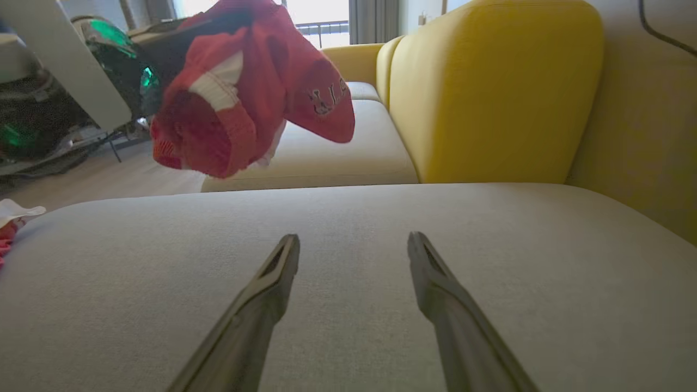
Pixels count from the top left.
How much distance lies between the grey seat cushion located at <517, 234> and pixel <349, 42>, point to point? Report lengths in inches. Estimated: 139.0 inches.
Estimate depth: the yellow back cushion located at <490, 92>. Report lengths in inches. 19.8 inches.
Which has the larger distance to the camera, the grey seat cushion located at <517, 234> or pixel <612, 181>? Pixel <612, 181> sits farther back.
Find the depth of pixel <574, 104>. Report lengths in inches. 18.6 inches, roughly.
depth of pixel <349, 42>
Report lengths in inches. The depth is 129.4 inches.
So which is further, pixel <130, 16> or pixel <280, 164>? It's pixel <130, 16>.
